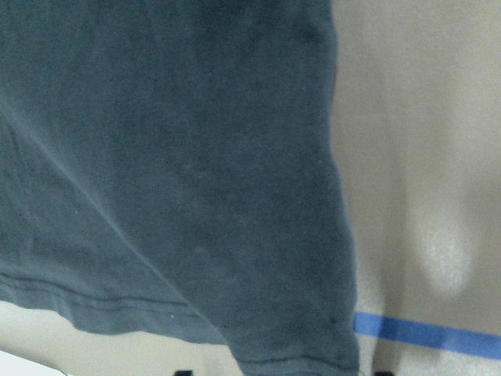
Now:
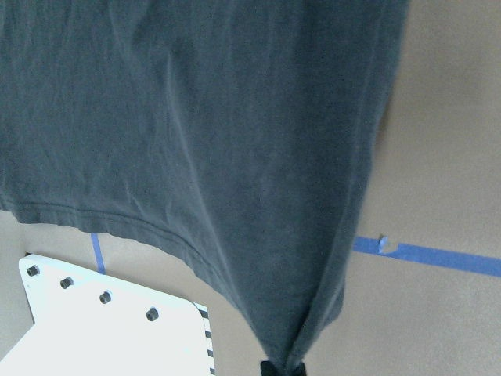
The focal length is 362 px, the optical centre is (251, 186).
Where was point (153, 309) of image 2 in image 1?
out of view
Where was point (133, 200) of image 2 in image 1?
out of view
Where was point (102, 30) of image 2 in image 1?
out of view
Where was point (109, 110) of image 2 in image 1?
out of view
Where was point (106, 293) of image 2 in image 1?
out of view
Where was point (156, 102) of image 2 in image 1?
out of view
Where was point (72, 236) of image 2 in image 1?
out of view
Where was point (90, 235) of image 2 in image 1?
out of view
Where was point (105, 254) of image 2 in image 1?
out of view
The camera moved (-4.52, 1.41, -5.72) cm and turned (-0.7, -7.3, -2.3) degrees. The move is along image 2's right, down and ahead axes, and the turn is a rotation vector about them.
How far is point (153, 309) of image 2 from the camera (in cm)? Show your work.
In image 1: out of view, so can't triangulate
Depth: about 31.6 cm
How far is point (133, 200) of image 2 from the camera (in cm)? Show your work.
In image 1: out of view, so can't triangulate
Depth: about 29.6 cm
